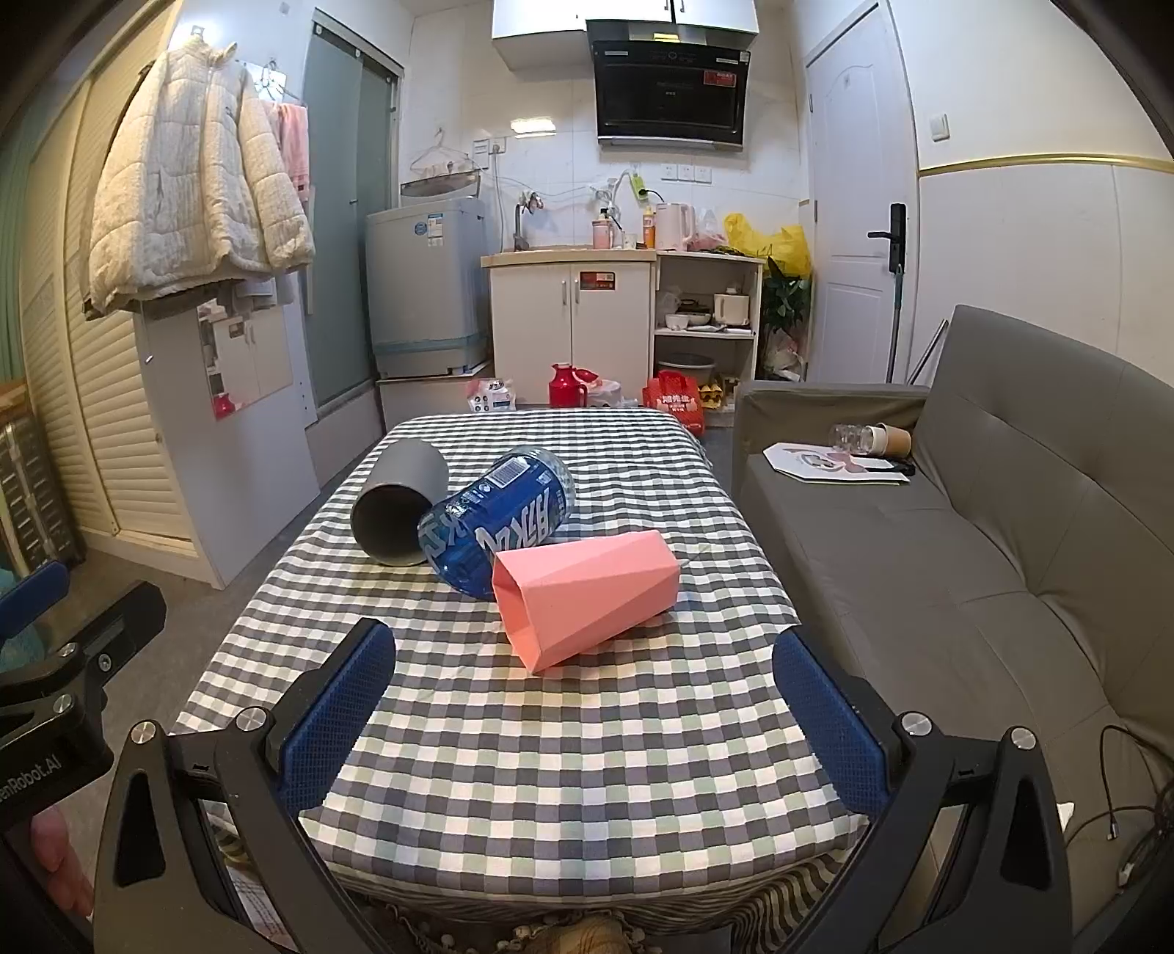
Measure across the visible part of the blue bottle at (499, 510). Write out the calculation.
Physical size: about 12.2 cm
Edge pixels: (440, 577), (551, 453)
Size in the image = sqrt((551 - 440)^2 + (577 - 453)^2) = 166 px
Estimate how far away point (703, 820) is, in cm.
15.6
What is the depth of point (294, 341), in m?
1.341
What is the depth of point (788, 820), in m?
0.150
